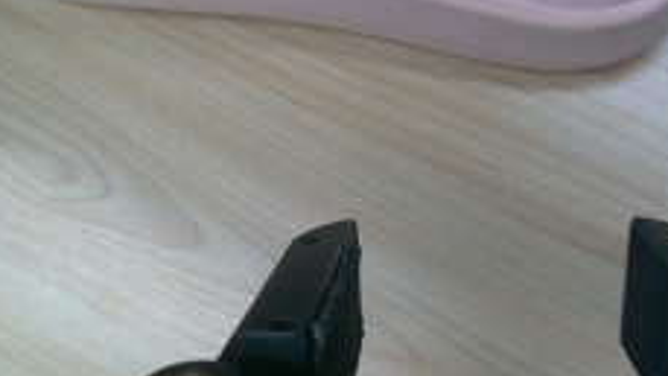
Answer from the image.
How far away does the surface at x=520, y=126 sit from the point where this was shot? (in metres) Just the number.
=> 0.200
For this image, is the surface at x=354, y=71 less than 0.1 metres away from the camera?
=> Nope
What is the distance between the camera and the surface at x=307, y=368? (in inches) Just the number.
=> 2.9
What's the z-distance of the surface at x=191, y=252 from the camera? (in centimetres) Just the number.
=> 21.9
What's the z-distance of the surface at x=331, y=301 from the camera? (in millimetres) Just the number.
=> 84
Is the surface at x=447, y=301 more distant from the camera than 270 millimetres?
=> Nope
